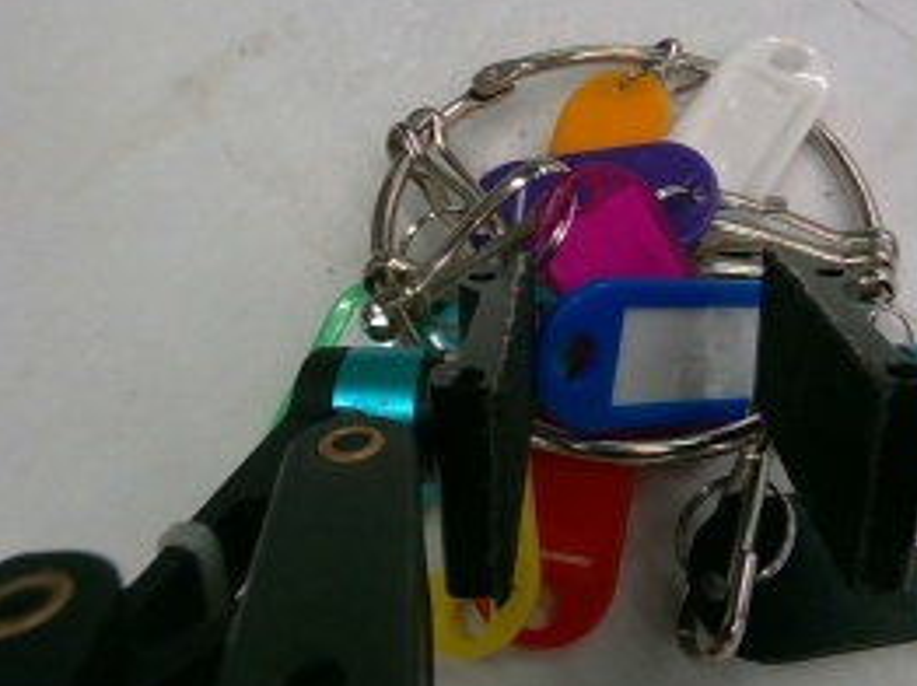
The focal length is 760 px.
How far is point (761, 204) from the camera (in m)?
0.131
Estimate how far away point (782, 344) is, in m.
0.087
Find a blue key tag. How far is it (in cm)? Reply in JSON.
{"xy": [645, 348], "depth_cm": 10.4}
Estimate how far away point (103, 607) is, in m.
0.047
